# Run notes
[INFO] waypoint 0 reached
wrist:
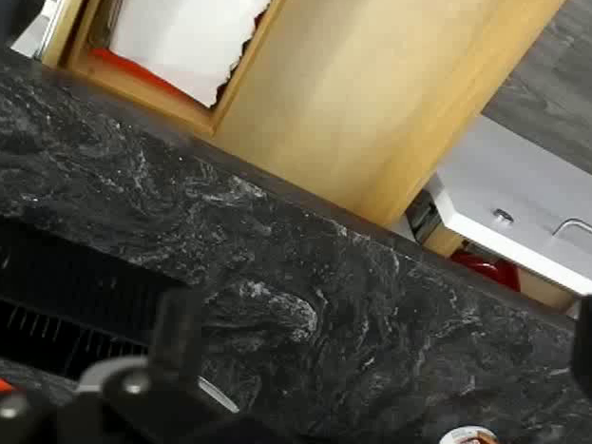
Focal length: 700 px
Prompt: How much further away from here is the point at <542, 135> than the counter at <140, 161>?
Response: Around 97.3 cm deeper.

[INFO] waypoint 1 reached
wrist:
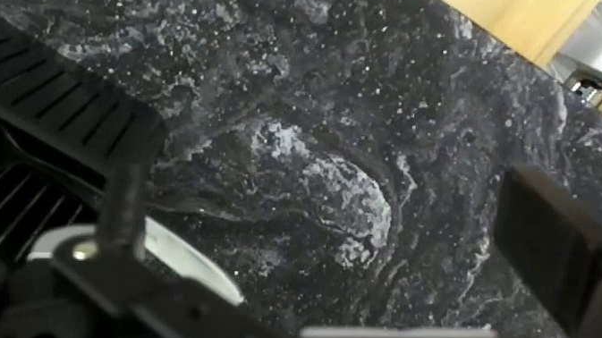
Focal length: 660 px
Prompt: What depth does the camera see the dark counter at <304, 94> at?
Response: I'd say 33.7 cm.

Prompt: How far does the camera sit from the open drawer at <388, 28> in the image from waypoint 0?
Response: Looks like 70.2 cm.

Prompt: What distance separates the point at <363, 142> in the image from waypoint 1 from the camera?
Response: That's 34.7 cm.

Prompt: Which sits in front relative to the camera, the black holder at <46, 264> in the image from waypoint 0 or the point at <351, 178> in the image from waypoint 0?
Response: The black holder at <46, 264> in the image from waypoint 0, by the look of it.

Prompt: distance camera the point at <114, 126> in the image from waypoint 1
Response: Maybe 27.6 cm.

